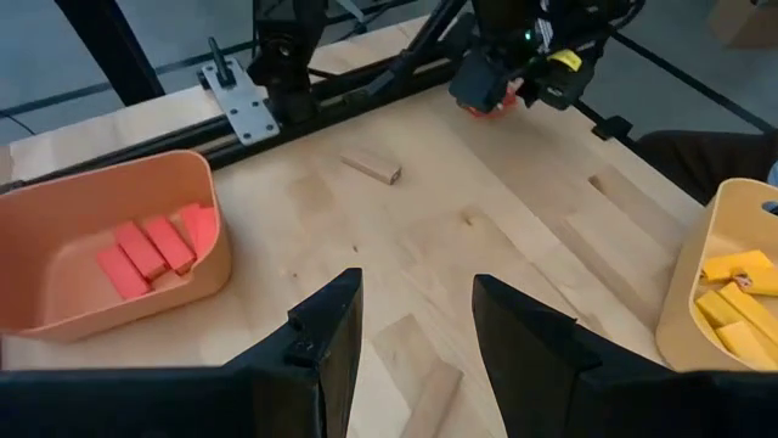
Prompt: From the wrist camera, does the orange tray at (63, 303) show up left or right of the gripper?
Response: left

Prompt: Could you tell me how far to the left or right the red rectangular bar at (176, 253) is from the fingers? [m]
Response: left by 0.23 metres

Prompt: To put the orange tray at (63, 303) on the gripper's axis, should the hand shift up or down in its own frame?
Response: down

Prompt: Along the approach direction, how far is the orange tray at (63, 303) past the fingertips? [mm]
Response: 235 millimetres

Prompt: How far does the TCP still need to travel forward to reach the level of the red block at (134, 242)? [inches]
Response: 11 inches

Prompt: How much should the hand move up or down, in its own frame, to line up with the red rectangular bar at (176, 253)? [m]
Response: down by 0.11 metres

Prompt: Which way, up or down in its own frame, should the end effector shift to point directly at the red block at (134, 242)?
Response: down

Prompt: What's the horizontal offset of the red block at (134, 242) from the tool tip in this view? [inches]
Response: left by 11 inches

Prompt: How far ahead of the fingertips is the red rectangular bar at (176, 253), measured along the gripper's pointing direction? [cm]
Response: 27 centimetres

